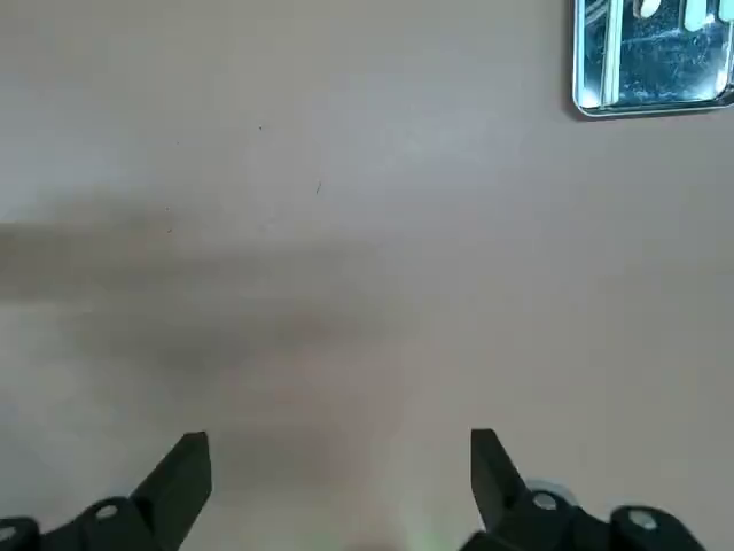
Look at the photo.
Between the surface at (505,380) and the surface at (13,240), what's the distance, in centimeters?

66.5 cm

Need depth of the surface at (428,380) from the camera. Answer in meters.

0.597 m

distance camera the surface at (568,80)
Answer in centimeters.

52.3 cm

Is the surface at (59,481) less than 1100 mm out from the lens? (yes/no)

Yes

